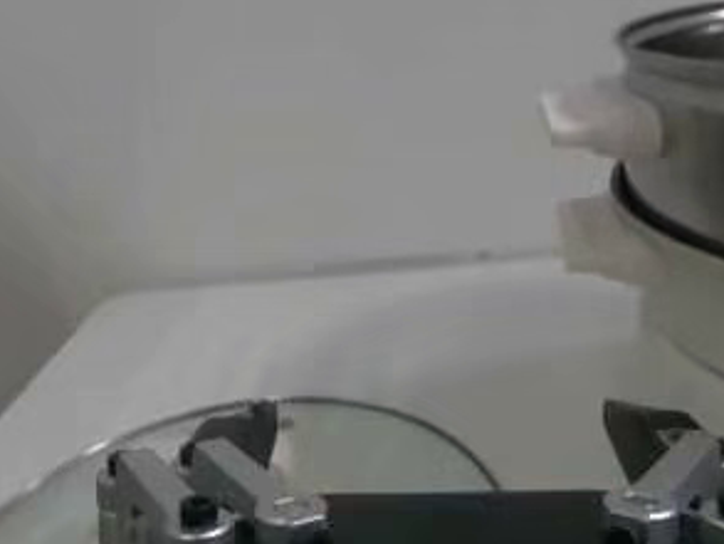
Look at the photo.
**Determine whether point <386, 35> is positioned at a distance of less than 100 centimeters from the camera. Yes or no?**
Yes

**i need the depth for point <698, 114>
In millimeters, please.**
288 millimeters

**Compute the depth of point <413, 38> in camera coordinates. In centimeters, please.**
64.3 centimeters

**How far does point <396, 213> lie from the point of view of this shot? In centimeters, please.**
69.9 centimeters

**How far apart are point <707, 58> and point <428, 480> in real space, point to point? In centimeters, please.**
26.9 centimeters

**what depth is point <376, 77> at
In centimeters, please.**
65.7 centimeters

